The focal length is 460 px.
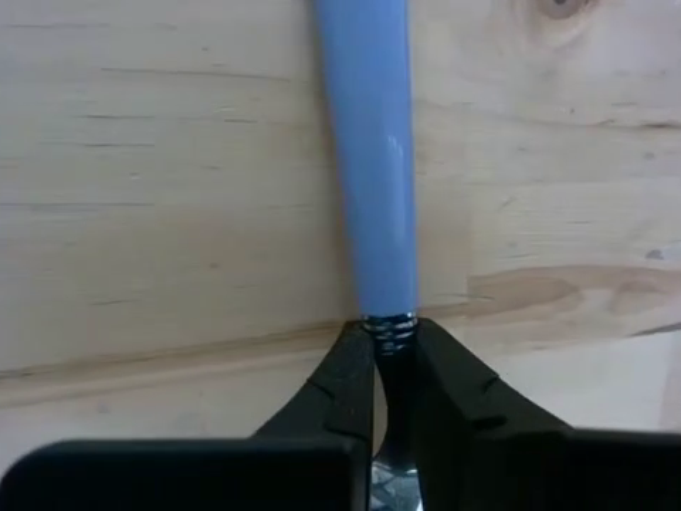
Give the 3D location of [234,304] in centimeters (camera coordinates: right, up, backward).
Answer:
(-2.2, -1.0, -9.5)

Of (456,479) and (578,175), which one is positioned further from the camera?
(578,175)

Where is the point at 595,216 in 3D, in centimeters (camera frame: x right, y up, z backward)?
(6.0, 0.9, -10.8)

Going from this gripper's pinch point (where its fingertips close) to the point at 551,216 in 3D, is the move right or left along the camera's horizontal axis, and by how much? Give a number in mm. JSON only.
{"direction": "right", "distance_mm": 38}

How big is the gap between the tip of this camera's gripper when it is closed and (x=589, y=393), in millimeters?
61

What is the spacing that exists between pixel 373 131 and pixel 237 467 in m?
0.066

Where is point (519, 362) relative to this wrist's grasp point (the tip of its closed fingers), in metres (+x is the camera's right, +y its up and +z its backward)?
(0.035, -0.007, -0.005)

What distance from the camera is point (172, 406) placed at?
0.324 ft

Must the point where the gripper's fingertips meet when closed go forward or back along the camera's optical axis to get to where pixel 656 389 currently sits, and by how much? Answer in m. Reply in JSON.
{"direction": "forward", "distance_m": 0.018}

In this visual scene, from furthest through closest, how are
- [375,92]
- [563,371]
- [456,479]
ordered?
[563,371] > [375,92] > [456,479]

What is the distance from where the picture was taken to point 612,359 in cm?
12.1

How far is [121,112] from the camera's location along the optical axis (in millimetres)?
82

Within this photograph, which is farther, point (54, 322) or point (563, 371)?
point (563, 371)

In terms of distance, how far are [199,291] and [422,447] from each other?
0.052 meters

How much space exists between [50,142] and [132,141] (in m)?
0.014

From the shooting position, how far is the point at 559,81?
0.097 meters

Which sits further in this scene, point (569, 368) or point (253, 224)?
point (569, 368)

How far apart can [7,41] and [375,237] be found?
72 millimetres

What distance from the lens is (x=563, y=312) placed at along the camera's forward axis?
0.373 feet

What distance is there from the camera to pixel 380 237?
92mm

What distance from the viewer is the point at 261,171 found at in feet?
0.294

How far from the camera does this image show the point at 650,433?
0.120 ft

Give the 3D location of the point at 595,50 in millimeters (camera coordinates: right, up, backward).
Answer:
(54, 44, -97)

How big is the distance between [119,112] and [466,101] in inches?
2.62

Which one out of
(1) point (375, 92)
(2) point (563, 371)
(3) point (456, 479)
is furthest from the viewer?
(2) point (563, 371)

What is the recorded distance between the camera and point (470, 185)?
3.91 inches

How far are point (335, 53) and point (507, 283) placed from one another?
6.4cm
